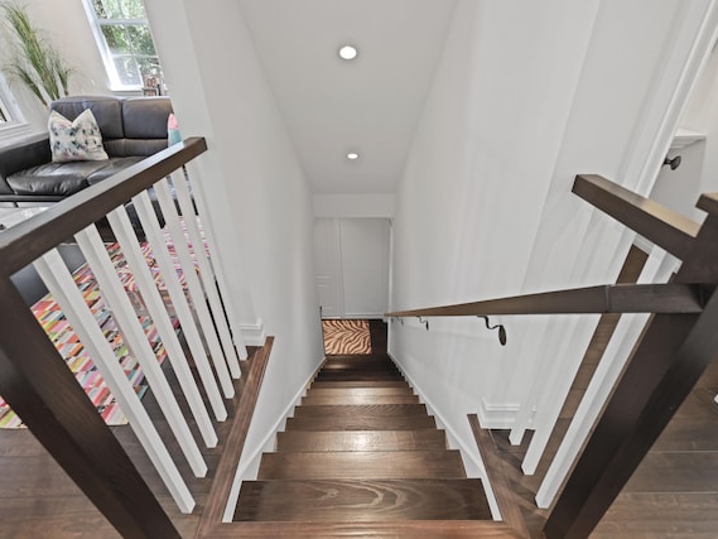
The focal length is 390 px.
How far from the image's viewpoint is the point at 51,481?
1364 mm

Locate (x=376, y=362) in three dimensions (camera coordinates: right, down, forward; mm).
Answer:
(240, 1262, 5293)

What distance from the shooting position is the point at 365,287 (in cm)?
576

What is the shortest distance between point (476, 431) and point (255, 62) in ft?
6.73

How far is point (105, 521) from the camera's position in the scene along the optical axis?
1256 mm

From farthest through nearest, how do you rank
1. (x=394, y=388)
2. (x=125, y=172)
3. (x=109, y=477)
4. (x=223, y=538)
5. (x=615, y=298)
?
(x=394, y=388)
(x=223, y=538)
(x=125, y=172)
(x=109, y=477)
(x=615, y=298)

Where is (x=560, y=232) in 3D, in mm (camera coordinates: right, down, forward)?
(589, -107, 1134)

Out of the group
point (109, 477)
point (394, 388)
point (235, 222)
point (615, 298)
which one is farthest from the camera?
point (394, 388)

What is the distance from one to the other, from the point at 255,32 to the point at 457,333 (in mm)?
1834

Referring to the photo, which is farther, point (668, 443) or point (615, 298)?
point (668, 443)

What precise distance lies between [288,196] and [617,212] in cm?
235

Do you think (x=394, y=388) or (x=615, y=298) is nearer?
(x=615, y=298)

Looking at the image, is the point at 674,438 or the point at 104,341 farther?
the point at 674,438

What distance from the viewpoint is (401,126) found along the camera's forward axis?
9.10 feet

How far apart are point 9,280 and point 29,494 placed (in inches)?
45.3

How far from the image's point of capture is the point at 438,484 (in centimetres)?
152

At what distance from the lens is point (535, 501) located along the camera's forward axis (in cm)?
125

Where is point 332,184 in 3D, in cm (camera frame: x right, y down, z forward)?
(-26, -83, 385)

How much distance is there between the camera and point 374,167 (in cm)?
345

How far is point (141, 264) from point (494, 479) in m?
1.34

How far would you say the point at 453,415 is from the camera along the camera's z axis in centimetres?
204

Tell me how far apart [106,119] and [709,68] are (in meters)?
4.86

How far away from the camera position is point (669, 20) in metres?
0.83
